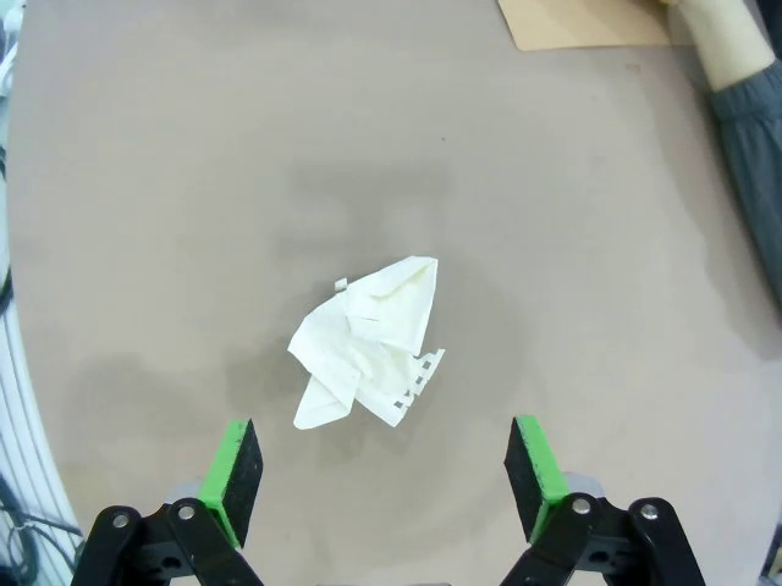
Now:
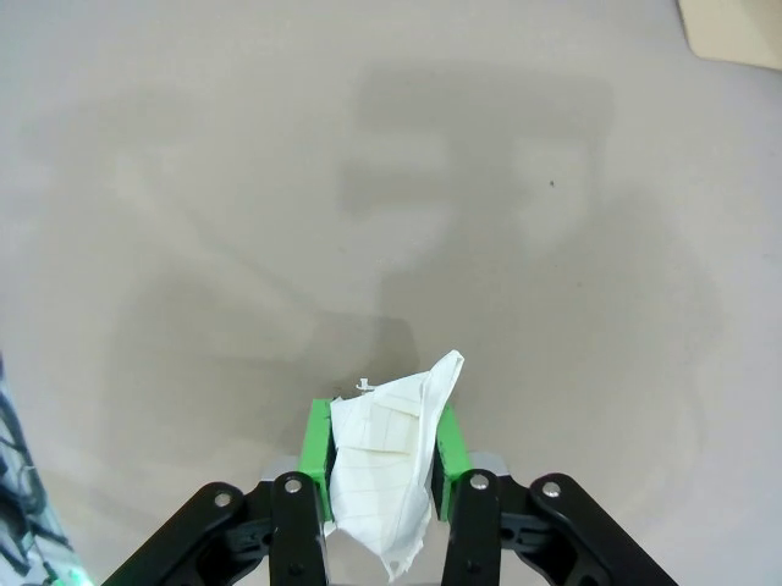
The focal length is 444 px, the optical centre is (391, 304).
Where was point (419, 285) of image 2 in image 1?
[373, 211]
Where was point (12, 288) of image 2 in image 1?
[42, 284]
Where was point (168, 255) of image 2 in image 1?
[195, 223]
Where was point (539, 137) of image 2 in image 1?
[431, 114]
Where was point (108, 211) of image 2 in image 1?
[143, 200]
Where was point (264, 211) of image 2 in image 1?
[267, 181]
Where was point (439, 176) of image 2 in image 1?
[375, 144]
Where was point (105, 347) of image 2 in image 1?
[138, 309]
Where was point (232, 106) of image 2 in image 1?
[238, 118]
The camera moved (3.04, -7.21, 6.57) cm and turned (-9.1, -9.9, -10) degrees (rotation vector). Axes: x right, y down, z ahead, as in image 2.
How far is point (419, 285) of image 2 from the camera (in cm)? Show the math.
In image 1: (373, 211)
Lens distortion: small
Corrected for the turn = (373, 211) rotated by (9.1, 9.9, 10) degrees = (475, 138)
Disparity in y = 138 - 285 = -147 px
Pixels from centre = 138 - 304 = -166 px
Depth = (focal length · move down - pixels from centre · move ahead) / disparity = (444 · (-7.21) - (-166) · 6.57) / (-147) = (-3201.24 - (-1090.62)) / (-147) = -2110.62 / (-147) = 14.4 cm
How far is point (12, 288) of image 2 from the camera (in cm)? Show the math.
In image 1: (42, 284)
Lens distortion: too large to triangulate
Depth by eye ≈ 16.7 cm
